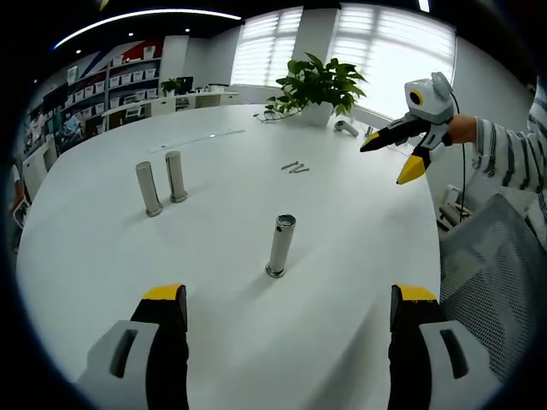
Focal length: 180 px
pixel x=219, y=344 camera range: 9.7 centimetres.
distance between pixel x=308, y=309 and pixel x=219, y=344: 7.9 centimetres.
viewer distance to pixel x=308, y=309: 13.5 centimetres.
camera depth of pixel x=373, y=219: 25.4 centimetres.
